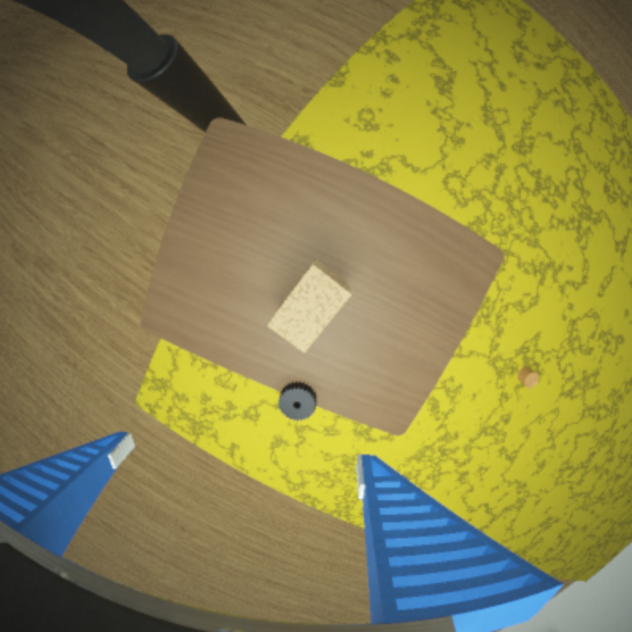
(1) Report the depth value at the spot at pixel (x=297, y=569). (Unit: centimeters)
Solution: 168.5
(2) Report the depth value at the cylinder near (x=527, y=377). (Unit: centimeters)
Solution: 41.4
(3) Report the depth value at the box near (x=310, y=305). (Unit: centimeters)
Solution: 34.4
